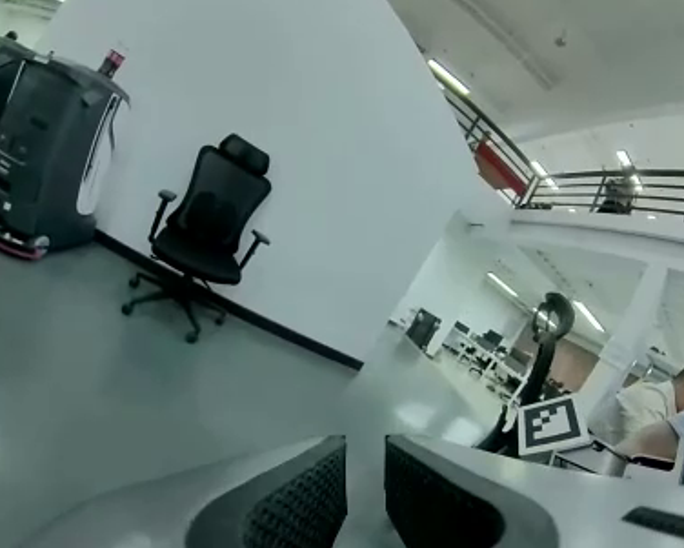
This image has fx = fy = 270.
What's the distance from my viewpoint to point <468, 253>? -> 5298 mm
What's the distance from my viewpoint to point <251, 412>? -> 1193 mm
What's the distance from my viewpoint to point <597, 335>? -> 4657 mm
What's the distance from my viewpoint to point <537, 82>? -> 4292 mm
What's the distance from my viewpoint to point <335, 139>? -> 1902 mm
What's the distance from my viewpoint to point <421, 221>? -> 2179 mm
